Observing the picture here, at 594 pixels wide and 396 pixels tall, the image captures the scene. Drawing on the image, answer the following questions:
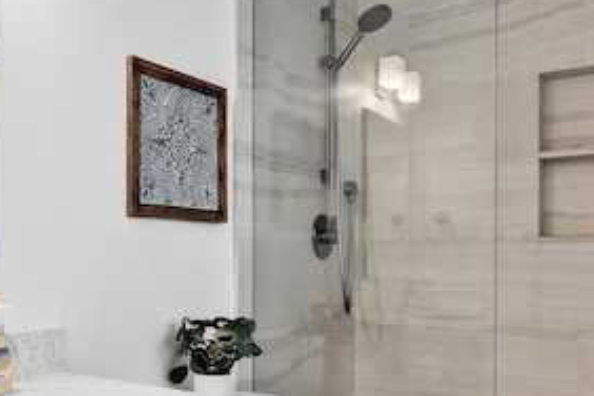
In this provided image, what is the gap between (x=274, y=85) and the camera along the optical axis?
7.83 ft

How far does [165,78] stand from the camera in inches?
76.8

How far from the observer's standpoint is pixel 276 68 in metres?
2.39

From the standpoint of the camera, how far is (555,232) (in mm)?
2733

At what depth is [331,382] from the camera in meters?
2.33

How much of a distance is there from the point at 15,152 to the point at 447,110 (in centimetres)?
128

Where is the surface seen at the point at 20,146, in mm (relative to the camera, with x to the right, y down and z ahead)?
(-606, -113, 1466)

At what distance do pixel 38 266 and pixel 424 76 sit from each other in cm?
129

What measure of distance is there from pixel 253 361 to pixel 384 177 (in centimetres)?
73

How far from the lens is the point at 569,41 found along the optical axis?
2.73 metres

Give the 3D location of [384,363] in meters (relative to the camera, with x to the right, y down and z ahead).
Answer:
(0.28, 0.54, 2.25)

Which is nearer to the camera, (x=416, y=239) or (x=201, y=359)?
(x=201, y=359)

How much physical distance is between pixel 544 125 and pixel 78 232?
1895 mm

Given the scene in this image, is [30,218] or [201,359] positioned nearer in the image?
[30,218]

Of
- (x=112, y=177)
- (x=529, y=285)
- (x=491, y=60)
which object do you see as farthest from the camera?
(x=529, y=285)

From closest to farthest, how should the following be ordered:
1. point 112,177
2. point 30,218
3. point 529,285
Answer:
point 30,218, point 112,177, point 529,285

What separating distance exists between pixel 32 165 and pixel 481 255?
133 cm

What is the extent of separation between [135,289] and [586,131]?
1802 millimetres

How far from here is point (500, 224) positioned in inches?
109

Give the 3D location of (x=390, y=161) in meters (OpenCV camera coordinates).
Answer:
(0.28, -0.11, 2.24)

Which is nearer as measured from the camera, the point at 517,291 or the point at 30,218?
the point at 30,218

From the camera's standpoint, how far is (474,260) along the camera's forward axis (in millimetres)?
2160

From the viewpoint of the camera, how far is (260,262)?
2329 mm
